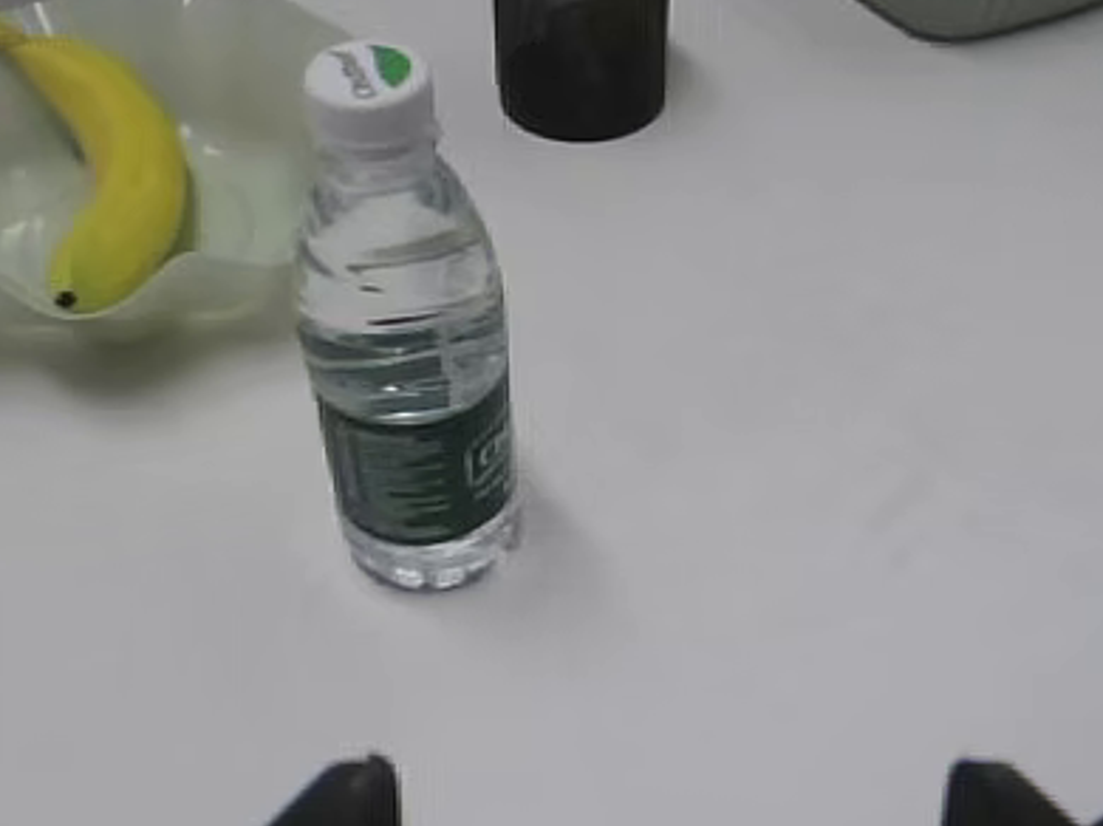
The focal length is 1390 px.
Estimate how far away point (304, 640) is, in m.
0.434
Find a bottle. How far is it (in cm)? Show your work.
Pixel: (403, 323)
Edge pixels: (299, 325), (502, 305)
Apparent size = sqrt((502 - 299)^2 + (325 - 305)^2) = 204 px
Real size: about 5.5 cm
Depth = focal length * real size / apparent size = 1390 * 5.5 / 204 = 37.5 cm
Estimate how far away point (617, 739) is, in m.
0.411
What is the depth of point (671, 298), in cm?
54.8
